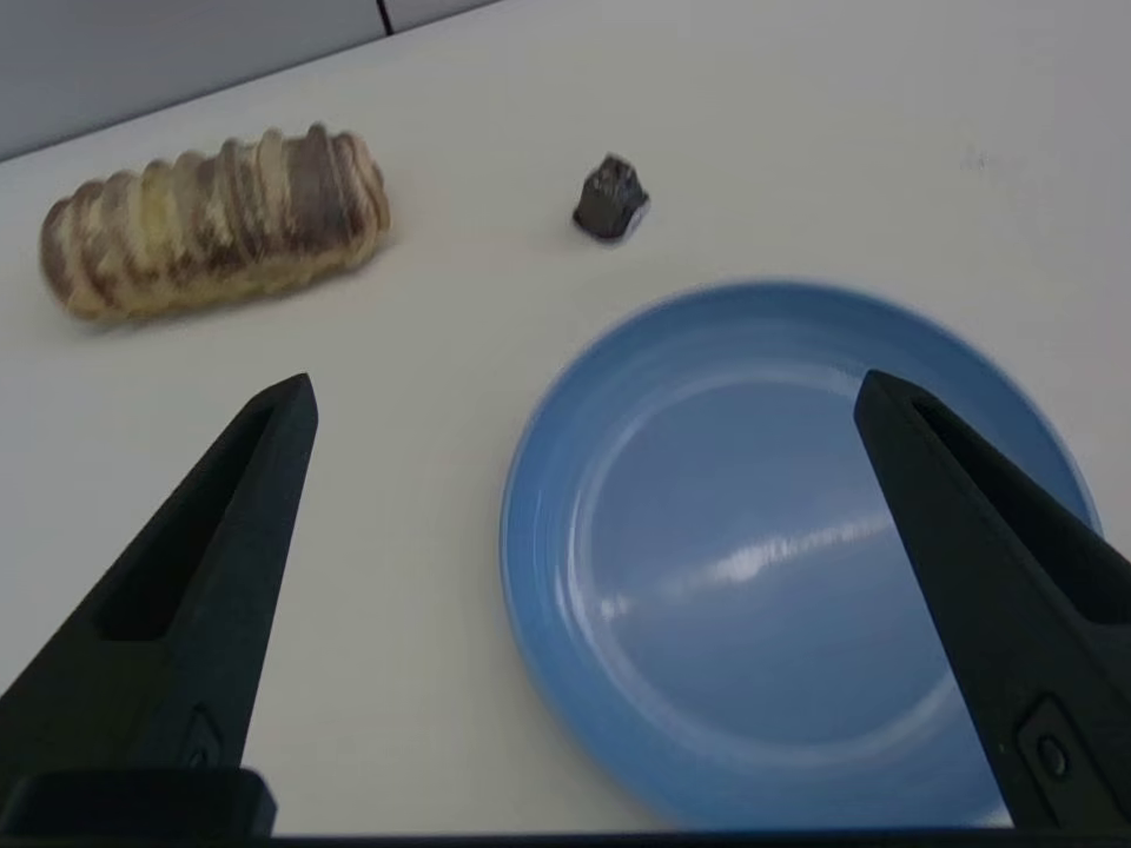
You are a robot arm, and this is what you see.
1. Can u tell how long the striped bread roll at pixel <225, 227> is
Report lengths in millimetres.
That's around 150mm.
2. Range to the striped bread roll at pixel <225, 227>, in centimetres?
Maybe 31.9cm.
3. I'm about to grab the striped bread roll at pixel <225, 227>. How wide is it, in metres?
Best guess: 0.065m.
